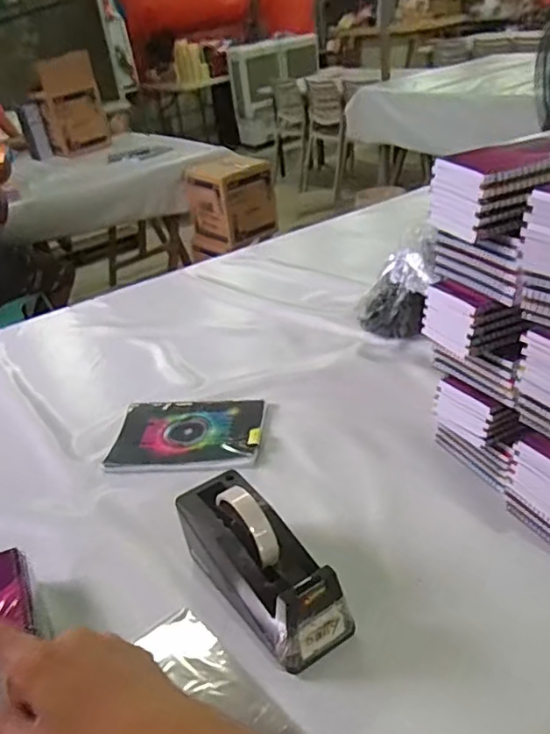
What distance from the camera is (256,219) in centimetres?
240.7

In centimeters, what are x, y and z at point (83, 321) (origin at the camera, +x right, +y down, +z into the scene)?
(-39.7, -8.4, 123.2)

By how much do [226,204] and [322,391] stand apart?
165.7cm

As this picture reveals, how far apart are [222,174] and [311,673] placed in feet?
6.881

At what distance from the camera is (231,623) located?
554 millimetres

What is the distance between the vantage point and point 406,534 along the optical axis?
2.041ft

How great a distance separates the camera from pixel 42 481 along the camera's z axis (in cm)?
77.1

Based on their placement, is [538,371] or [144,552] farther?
[144,552]

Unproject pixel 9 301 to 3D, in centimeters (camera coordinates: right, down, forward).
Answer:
(-92.4, -21.0, 207.7)

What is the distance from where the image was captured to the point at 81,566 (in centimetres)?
63.5

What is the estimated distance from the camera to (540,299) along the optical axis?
522 mm

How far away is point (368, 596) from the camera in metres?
0.548

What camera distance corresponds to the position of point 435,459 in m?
0.730

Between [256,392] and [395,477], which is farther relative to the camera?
[256,392]

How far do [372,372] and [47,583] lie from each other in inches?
22.04

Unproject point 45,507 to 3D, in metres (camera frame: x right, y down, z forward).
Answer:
(-0.296, 0.184, 0.726)

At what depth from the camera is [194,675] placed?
49.7 centimetres

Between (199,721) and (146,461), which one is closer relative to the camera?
(199,721)

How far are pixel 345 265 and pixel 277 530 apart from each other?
49.64 inches

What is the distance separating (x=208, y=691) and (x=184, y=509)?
18.0cm

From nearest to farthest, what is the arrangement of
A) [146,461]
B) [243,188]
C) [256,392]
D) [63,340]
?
[146,461], [256,392], [63,340], [243,188]

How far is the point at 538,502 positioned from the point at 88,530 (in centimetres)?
50.9

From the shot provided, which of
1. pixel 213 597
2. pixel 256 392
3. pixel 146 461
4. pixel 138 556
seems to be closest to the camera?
pixel 213 597
